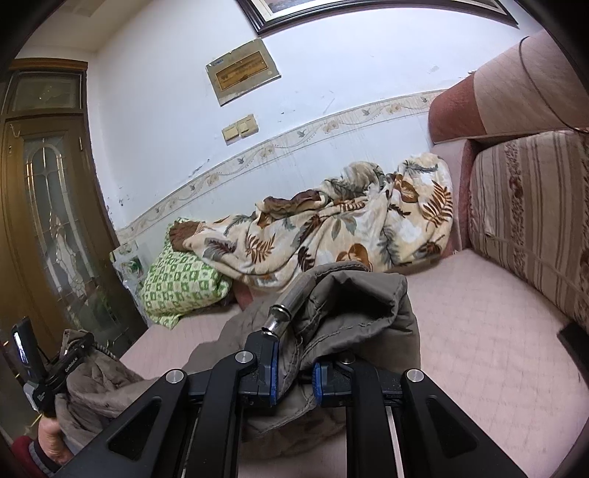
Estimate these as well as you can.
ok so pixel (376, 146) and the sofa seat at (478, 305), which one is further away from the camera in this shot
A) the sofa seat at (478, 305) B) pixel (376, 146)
B) pixel (376, 146)
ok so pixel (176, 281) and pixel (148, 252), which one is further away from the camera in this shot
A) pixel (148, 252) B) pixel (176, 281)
A) pixel (148, 252)
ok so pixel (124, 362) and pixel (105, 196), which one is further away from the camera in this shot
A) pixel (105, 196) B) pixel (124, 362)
A) pixel (105, 196)
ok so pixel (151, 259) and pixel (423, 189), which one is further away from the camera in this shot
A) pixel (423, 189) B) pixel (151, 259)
B) pixel (151, 259)
